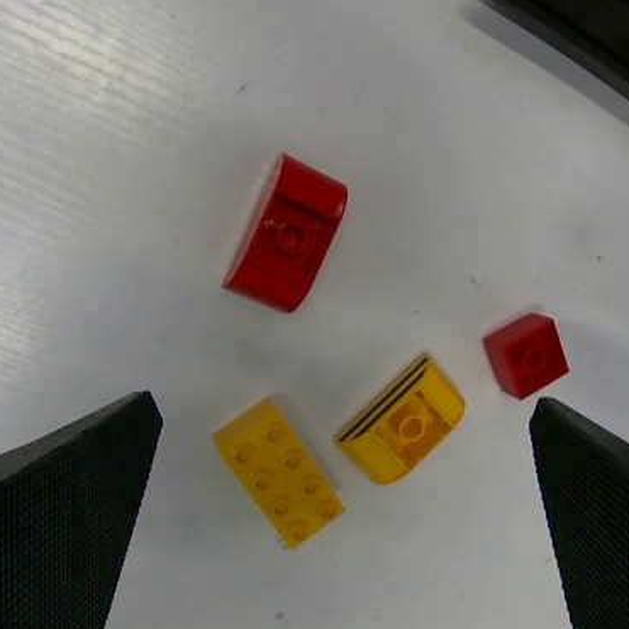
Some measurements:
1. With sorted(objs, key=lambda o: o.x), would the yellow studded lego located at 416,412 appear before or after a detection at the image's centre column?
after
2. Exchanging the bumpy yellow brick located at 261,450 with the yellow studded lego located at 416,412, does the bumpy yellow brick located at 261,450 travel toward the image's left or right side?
right
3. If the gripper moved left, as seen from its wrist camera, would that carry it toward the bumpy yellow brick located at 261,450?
yes
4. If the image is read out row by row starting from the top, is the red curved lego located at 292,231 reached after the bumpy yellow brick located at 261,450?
no
